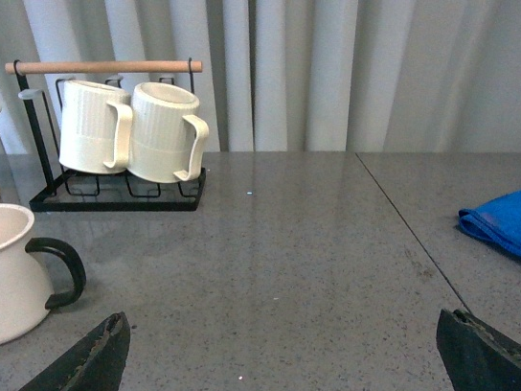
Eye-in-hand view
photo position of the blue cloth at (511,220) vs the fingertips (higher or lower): higher
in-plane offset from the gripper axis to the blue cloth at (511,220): right: 29.6 centimetres, down: 12.9 centimetres
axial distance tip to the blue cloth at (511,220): 30.1 centimetres
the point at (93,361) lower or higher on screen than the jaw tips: lower
